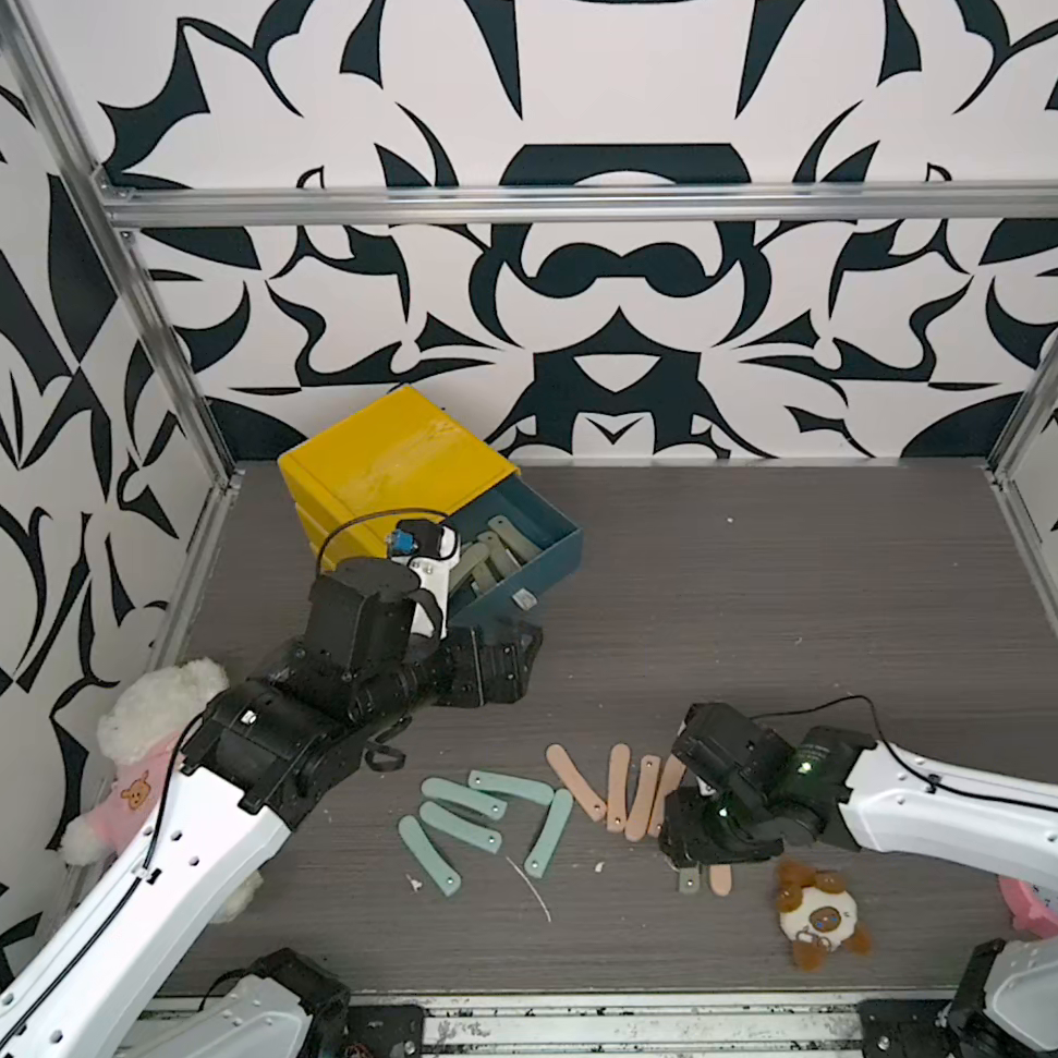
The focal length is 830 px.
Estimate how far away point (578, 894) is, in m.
0.85
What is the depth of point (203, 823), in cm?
45.5
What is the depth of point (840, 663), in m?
1.03
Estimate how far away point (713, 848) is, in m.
0.74
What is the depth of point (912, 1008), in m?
0.77
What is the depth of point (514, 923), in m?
0.83
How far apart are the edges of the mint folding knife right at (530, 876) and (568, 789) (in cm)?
9.7
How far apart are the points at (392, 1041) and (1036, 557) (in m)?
1.03
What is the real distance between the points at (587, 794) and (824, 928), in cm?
26.9
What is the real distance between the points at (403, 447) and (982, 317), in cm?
77.0
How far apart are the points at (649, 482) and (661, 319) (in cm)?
27.2
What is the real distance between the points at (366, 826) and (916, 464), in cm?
93.4
